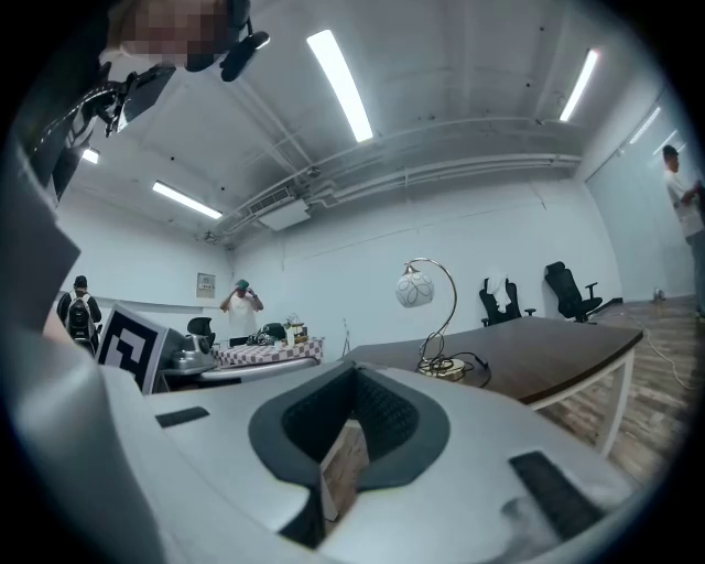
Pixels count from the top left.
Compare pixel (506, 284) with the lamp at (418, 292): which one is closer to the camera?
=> The lamp at (418, 292).
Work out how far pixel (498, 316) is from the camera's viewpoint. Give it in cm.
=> 167.0 cm.
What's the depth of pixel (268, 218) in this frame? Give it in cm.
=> 257.7 cm.
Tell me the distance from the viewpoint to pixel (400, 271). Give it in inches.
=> 93.1 in.
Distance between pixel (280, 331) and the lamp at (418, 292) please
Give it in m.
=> 1.822 m.
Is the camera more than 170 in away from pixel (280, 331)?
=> No.
